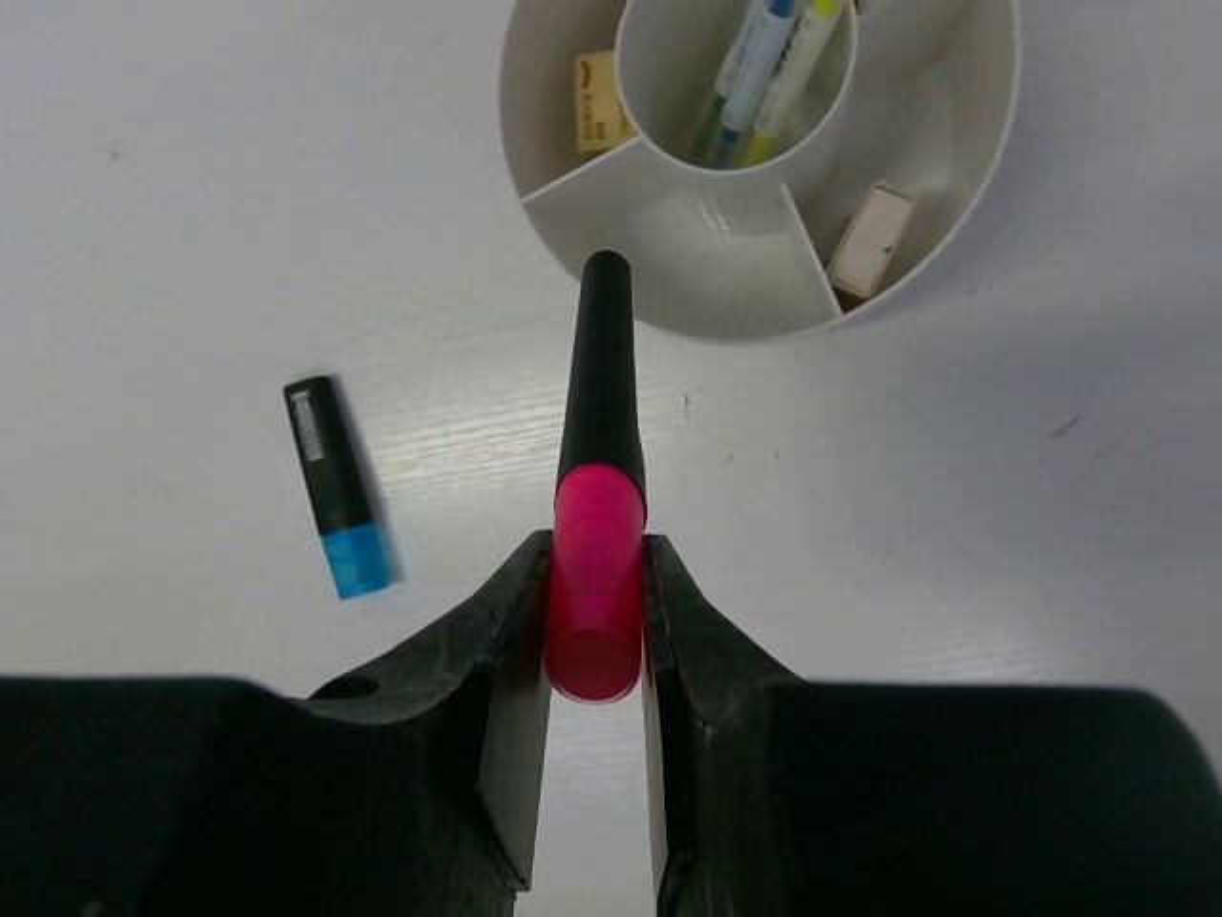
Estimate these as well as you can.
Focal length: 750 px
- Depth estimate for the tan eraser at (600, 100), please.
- Depth: 0.242 m.
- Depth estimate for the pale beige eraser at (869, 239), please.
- Depth: 0.219 m.
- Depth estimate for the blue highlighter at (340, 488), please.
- Depth: 0.346 m.
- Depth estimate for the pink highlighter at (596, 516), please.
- Depth: 0.126 m.
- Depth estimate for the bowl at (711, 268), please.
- Depth: 0.292 m.
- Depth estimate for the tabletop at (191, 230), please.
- Depth: 0.362 m.
